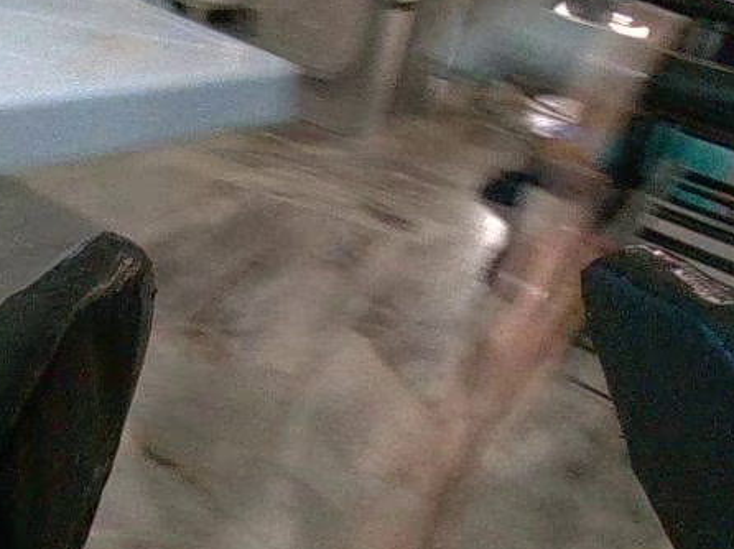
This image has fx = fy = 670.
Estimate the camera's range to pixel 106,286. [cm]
roughly 7.7 cm

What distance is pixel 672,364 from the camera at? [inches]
roughly 3.2 in

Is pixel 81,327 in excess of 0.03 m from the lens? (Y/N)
Y

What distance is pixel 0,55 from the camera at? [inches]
roughly 16.3 in

